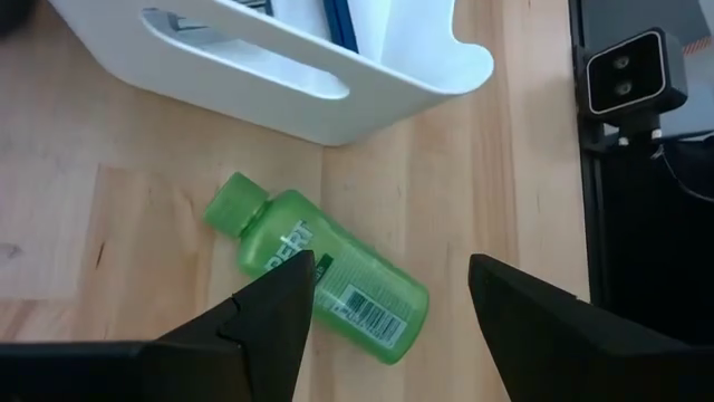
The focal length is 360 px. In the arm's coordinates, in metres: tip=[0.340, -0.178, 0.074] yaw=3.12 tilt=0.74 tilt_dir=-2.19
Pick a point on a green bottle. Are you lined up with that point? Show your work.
Green bottle: at (370, 300)
Where the gripper would land, going straight down: (350, 272)
Offset right in the picture ≈ 0.009 m
Offset up in the picture ≈ -0.011 m
Picture right, in the arm's axes = (cos(yaw), sin(yaw)) = (cos(3.12), sin(3.12)) = (-1.000, 0.022)
Picture up, in the arm's axes = (-sin(yaw), cos(yaw)) = (-0.022, -1.000)
Move = offset right * picture right + offset up * picture up = 0.009 * (-1.000, 0.022) + (-0.011) * (-0.022, -1.000) = (-0.009, 0.011) m
Target = tip + move = (0.340, -0.178) + (-0.009, 0.011) = (0.331, -0.167) m
Length of the move = sqrt((-0.009)^2 + 0.011^2) = 0.014 m
Lined up (within 0.02 m)? 0.014 < 0.02, so yes
